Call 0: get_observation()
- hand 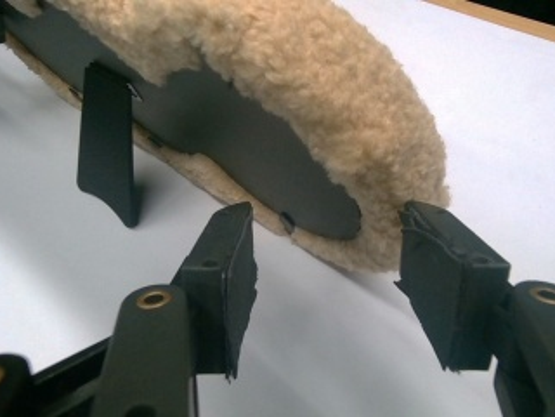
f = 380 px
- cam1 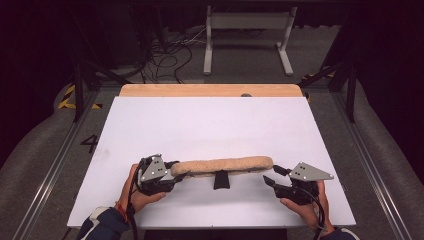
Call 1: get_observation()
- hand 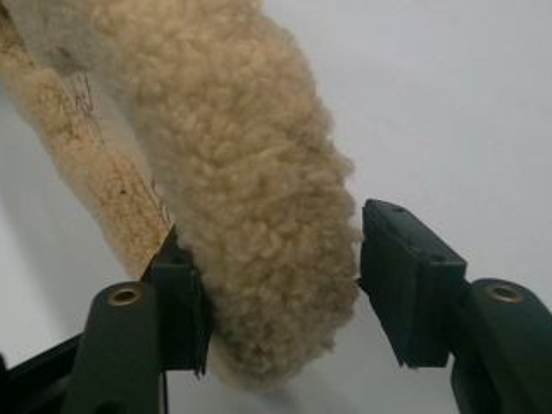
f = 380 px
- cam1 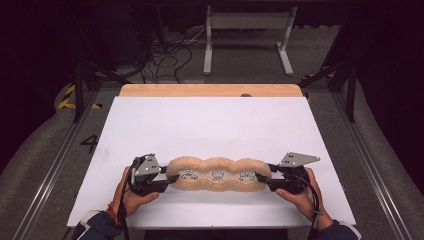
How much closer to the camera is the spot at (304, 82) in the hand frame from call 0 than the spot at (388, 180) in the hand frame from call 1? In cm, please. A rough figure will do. 8
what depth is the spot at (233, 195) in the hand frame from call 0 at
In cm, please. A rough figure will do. 21
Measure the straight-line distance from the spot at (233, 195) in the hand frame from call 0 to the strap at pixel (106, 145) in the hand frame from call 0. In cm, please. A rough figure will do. 7
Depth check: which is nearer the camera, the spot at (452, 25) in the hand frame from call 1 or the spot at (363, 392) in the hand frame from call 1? spot at (363, 392) in the hand frame from call 1
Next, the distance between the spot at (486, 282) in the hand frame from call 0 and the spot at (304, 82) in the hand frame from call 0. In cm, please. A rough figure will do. 7
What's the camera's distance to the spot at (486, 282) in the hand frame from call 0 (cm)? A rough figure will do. 7
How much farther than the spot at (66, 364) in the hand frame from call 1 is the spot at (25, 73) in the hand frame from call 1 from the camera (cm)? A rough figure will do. 13
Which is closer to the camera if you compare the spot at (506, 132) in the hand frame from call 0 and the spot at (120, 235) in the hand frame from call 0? spot at (120, 235) in the hand frame from call 0
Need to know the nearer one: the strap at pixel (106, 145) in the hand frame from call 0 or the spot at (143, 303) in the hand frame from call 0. spot at (143, 303) in the hand frame from call 0
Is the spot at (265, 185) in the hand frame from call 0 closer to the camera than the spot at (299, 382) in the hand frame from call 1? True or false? False
